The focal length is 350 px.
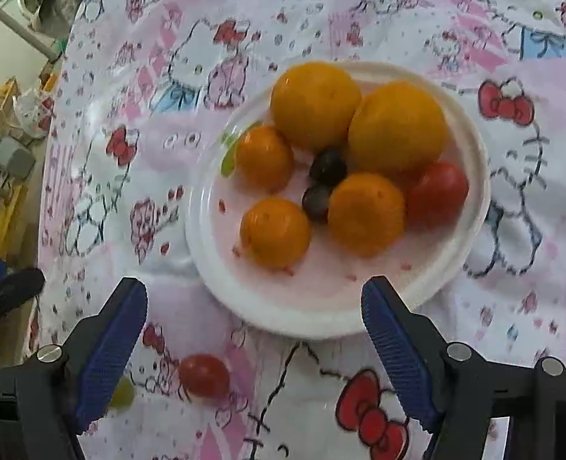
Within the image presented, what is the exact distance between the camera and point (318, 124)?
0.21m

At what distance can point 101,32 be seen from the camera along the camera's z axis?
0.38 metres

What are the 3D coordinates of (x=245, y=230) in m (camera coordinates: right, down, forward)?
(-0.023, 0.000, 0.212)

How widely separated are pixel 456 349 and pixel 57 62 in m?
2.81

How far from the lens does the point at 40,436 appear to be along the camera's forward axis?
0.155ft

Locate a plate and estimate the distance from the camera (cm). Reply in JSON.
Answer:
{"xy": [403, 272], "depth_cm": 18.8}

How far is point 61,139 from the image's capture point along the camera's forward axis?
1.263 feet

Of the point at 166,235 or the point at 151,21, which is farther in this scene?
the point at 151,21

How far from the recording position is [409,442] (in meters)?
0.15

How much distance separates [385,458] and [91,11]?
564 mm

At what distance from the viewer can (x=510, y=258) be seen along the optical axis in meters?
0.16

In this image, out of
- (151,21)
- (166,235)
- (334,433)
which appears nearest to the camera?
(334,433)

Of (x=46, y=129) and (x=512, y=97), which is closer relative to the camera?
(x=512, y=97)

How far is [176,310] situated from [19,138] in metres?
2.00

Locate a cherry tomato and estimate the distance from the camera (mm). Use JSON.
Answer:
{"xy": [438, 192], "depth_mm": 173}

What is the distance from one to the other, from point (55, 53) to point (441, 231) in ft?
9.38

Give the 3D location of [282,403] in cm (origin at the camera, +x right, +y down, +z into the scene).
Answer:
(0.1, 10.3, 19.2)

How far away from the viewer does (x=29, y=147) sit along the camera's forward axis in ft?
5.26

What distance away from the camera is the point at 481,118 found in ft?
0.64
